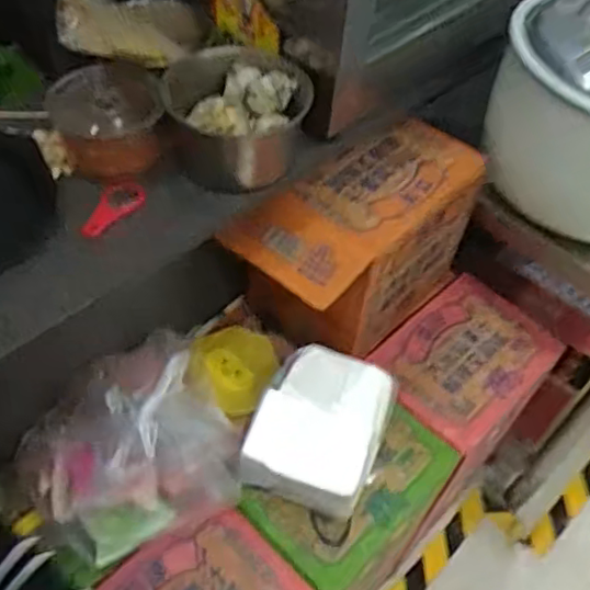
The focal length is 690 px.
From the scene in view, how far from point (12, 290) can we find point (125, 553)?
0.350 metres

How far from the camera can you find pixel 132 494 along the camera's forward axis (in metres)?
0.808

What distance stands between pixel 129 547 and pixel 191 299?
0.346 metres

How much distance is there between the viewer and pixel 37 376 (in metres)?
0.951

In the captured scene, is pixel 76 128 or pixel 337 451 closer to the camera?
pixel 76 128

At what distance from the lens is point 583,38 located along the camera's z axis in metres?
0.840

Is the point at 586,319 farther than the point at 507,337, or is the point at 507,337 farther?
the point at 586,319

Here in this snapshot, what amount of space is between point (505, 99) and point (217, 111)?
1.301ft

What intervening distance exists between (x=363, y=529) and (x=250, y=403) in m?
0.221

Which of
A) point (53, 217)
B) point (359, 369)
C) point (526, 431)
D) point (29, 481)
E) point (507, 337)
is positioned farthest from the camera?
point (526, 431)

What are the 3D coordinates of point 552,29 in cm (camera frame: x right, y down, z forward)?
(32.0, -33.1, 86.0)

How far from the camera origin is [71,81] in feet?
2.554

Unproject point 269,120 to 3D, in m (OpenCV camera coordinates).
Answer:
(-0.030, -0.203, 0.798)

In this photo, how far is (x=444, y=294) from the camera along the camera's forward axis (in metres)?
1.100

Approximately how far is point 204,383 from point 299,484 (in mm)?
219

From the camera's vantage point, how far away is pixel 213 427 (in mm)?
821

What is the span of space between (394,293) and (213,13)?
0.434 meters

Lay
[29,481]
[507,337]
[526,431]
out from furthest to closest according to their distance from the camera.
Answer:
[526,431] → [507,337] → [29,481]

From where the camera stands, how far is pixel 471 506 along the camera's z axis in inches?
57.72

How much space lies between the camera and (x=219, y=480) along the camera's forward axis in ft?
2.747

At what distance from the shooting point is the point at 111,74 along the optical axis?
0.787 m

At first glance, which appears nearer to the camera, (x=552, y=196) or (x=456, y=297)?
(x=552, y=196)

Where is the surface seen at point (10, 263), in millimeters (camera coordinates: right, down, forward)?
(-288, -32, 697)
